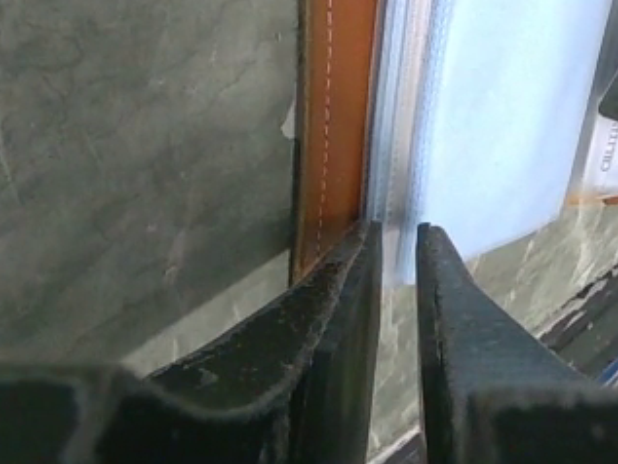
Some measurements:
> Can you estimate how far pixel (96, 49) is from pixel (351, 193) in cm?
Approx. 5.7 centimeters
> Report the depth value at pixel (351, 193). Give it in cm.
Approx. 14.8 centimeters
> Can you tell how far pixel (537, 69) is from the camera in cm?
Approx. 15.0 centimeters
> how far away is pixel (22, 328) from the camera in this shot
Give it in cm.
Approx. 12.8 centimeters
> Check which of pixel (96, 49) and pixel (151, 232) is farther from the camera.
Pixel (151, 232)
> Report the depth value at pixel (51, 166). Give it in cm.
Approx. 11.6 centimeters
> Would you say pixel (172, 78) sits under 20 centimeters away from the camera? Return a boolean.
True
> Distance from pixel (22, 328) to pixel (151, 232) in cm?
Approx. 2.4 centimeters
